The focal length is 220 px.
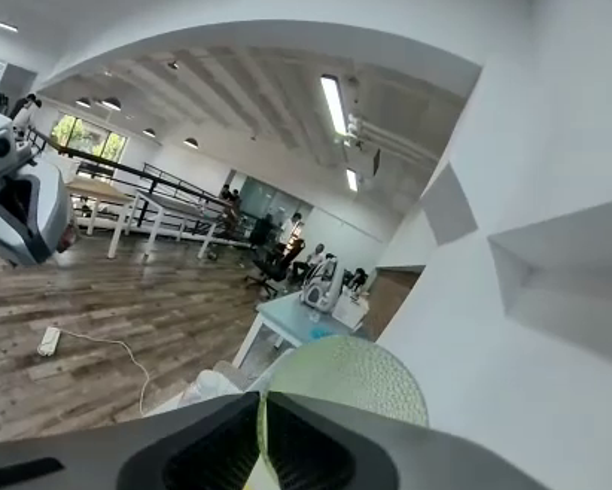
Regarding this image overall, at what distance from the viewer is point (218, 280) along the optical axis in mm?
3135

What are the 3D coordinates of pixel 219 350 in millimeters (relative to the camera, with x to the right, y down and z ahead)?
(-740, 917, 1699)

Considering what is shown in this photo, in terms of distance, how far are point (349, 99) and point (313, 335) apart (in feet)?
9.984

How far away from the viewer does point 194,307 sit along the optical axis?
210.3 cm

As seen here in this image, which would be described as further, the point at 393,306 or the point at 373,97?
the point at 373,97

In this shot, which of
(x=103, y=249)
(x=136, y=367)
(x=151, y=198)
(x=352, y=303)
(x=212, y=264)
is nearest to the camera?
(x=136, y=367)

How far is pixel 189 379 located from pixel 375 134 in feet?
10.325

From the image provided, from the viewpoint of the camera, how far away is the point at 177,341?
1.495 metres

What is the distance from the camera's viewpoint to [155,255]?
8.842ft

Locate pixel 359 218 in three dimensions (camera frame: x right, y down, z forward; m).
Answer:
(1.160, -0.589, 4.950)

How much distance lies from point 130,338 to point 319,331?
136.0 centimetres

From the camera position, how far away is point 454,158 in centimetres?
58.4

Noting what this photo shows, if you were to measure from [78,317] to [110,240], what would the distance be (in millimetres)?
1702

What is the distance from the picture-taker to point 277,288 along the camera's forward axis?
13.361 feet

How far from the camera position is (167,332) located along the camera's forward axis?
1.508 m

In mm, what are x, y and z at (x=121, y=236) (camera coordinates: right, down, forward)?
(-2620, -235, 2576)

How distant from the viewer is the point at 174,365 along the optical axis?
4.109ft

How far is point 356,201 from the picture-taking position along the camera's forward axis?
4970 millimetres

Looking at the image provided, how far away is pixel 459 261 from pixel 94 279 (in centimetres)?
255.3

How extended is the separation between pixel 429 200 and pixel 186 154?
533.7cm

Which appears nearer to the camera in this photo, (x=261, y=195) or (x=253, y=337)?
(x=253, y=337)

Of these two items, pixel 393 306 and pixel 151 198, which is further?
pixel 151 198

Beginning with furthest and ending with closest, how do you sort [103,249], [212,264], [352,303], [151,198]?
[212,264], [151,198], [103,249], [352,303]
